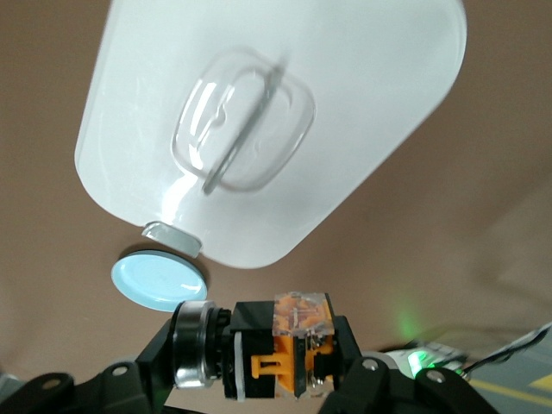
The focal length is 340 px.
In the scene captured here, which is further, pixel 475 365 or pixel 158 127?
pixel 475 365

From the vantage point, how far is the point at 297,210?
0.335 m

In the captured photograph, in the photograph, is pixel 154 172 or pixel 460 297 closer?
pixel 154 172

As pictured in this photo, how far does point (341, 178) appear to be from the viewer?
30.7cm

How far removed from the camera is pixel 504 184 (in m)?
0.484

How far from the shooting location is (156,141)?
288 millimetres

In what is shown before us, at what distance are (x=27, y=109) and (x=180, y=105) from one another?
321 mm

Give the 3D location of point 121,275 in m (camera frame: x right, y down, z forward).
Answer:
(-0.314, 0.135, 0.665)

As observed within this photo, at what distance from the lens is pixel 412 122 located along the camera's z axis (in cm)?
26.4

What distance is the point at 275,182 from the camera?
0.314 metres

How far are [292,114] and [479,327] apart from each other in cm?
72.7

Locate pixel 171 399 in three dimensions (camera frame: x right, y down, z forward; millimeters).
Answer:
(-362, 651, 1125)

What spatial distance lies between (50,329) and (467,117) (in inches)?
40.43

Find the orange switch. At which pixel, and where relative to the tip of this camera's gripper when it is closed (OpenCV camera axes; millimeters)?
(279, 349), offset (12, -7, -40)

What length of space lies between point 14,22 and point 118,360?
87.3 cm

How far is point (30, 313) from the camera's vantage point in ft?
2.641

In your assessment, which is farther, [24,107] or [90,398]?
[24,107]

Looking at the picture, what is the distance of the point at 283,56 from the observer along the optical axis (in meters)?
0.238
